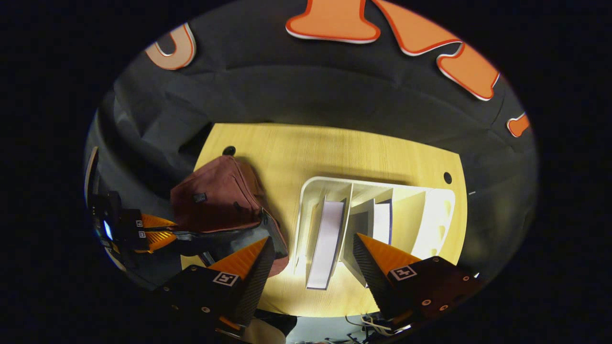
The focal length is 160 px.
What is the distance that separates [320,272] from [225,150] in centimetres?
53.3

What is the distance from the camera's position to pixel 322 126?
52.2cm

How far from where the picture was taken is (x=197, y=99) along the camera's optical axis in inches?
12.62

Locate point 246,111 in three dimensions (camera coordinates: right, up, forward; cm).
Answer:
(-18.2, 22.1, 40.2)

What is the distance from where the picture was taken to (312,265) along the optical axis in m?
0.169

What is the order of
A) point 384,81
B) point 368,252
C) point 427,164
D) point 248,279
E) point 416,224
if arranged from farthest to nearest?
point 427,164
point 416,224
point 384,81
point 368,252
point 248,279

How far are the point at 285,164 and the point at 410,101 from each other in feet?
1.327

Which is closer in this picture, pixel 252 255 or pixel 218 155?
pixel 252 255

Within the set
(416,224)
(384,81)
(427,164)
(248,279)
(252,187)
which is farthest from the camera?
(427,164)

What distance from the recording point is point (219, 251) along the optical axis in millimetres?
358

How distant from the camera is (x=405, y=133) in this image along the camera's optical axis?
405 millimetres

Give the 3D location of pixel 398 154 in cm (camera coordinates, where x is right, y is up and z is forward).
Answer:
(32.2, 8.6, 47.1)

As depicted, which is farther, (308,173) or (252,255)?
(308,173)

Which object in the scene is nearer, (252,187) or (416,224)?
(416,224)

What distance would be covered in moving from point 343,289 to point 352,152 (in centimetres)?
51.9

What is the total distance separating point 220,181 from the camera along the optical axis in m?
0.363

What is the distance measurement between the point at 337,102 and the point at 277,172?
0.958ft

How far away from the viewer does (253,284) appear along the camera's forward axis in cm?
7.2

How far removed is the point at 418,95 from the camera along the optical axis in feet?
0.675

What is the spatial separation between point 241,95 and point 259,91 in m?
0.059

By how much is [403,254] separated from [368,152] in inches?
17.47

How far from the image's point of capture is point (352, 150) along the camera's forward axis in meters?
0.484

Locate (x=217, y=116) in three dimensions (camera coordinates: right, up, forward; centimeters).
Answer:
(-31.5, 23.7, 43.7)
